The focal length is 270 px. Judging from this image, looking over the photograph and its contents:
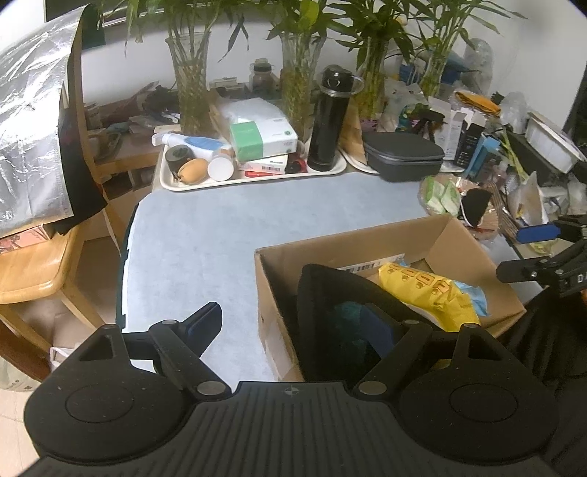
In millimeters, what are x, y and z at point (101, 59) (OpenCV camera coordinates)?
(-797, -775, 727)

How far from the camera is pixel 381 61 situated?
0.602 m

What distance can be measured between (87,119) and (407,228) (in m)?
1.172

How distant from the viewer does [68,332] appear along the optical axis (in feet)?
2.251

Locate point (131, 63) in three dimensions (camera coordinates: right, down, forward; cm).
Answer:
(-66.5, -75.5, 80.1)

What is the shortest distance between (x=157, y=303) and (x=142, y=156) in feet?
2.051

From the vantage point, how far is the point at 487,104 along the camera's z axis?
0.707 m

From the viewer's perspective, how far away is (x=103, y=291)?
867 millimetres

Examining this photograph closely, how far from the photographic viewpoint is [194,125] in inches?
23.69

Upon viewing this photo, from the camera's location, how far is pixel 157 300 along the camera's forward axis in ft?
1.233

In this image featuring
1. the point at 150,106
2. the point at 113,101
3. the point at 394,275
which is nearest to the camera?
the point at 394,275

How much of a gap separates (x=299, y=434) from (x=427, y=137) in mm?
908

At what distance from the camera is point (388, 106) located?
769mm

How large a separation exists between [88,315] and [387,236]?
67.0 cm

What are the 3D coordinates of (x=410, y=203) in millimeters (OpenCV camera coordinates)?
(279, -95, 586)

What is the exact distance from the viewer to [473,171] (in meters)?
0.665

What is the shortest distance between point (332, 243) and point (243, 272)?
0.657ft

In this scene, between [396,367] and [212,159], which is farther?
[212,159]

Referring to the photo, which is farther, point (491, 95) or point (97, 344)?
point (491, 95)

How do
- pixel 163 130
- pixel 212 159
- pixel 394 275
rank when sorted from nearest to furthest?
pixel 394 275 → pixel 212 159 → pixel 163 130

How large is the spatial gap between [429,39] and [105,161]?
1097 mm

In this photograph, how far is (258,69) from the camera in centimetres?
85.2

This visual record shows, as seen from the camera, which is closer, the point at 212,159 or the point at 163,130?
the point at 212,159
